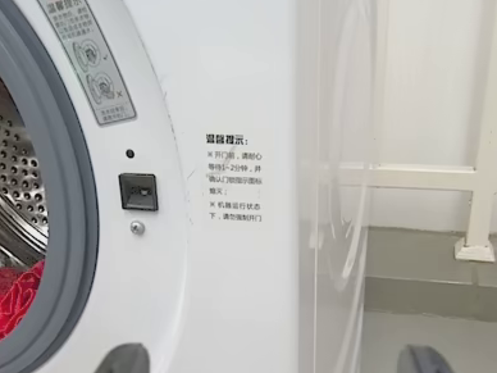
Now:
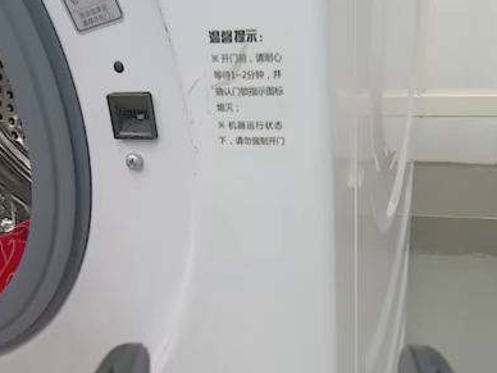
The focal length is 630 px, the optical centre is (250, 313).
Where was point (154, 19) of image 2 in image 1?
[163, 122]
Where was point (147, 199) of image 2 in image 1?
[146, 259]
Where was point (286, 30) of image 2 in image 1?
[266, 137]
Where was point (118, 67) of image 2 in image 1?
[129, 153]
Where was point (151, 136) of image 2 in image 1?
[153, 208]
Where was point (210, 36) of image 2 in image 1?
[207, 138]
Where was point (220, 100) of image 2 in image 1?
[212, 185]
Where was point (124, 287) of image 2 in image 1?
[120, 331]
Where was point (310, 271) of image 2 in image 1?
[279, 321]
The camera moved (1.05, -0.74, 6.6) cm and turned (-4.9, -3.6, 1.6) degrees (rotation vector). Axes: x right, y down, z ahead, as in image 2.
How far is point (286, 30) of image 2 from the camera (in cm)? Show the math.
Same point in image 1: (266, 137)
Lens distortion: small
Corrected for the turn = (266, 137) rotated by (4.9, 3.6, -1.6) degrees = (301, 76)
Disparity in y = 76 - 30 = 46 px
Pixels from centre = 76 - 313 = -237 px
Depth = (focal length * move down - pixels from centre * move ahead) / disparity = (630 * (-0.74) - (-237) * 6.6) / 46 = (-466.2 - (-1564.2)) / 46 = 1098 / 46 = 23.9 cm
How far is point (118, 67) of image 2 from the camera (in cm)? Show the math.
Same point in image 1: (129, 153)
Lens distortion: small
Corrected for the turn = (129, 153) rotated by (4.9, 3.6, -1.6) degrees = (162, 99)
Disparity in x = 162 - 118 = 44 px
Pixels from centre = 162 - 250 = -88 px
Depth = (focal length * move right - pixels from centre * move ahead) / disparity = (630 * 1.05 - (-88) * 6.6) / 44 = (661.5 - (-580.8)) / 44 = 1242.3 / 44 = 28.2 cm
